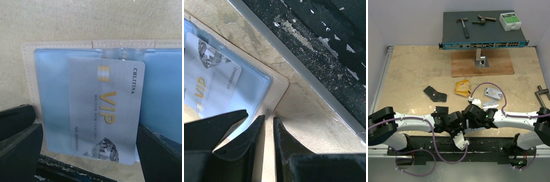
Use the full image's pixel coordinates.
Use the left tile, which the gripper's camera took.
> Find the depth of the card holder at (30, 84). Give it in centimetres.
16.5 cm
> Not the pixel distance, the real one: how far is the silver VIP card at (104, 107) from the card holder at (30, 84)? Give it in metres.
0.070 m
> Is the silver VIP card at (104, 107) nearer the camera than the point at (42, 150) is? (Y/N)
Y
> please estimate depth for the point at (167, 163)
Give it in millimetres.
86 mm
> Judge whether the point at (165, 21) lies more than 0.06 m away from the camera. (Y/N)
Y
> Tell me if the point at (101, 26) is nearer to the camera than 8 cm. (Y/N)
N
